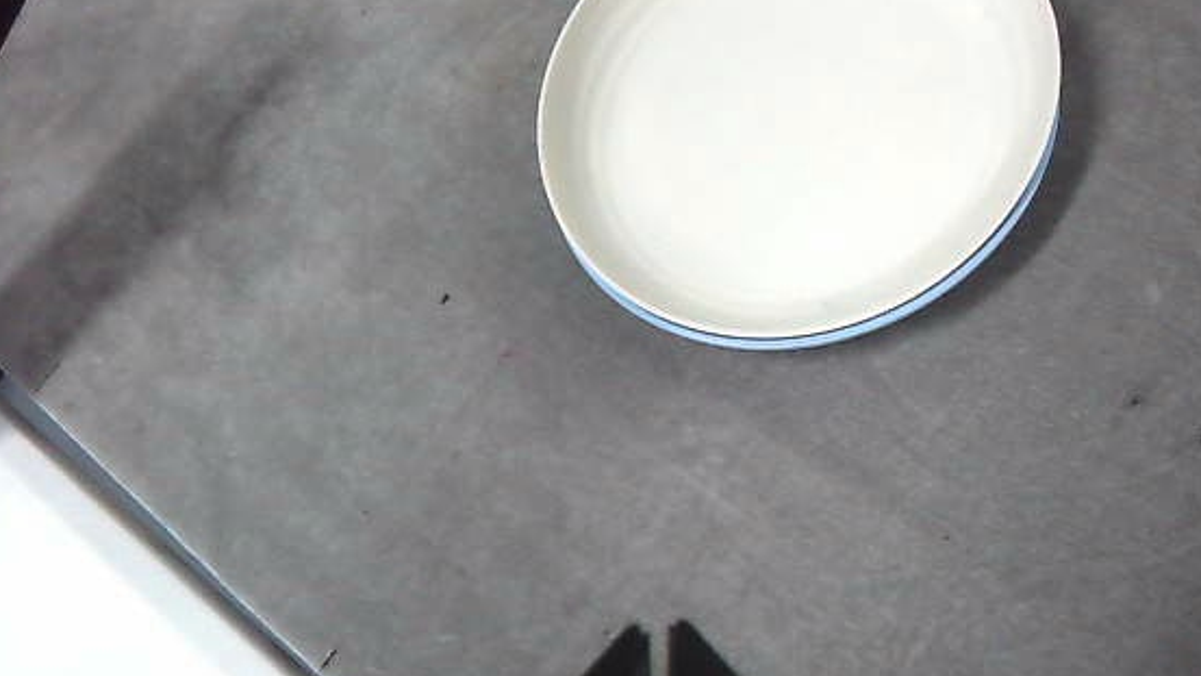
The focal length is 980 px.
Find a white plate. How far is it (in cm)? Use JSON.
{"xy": [798, 96], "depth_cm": 40.6}
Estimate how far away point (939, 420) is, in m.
0.353
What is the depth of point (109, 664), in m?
0.411
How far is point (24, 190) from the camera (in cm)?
52.6
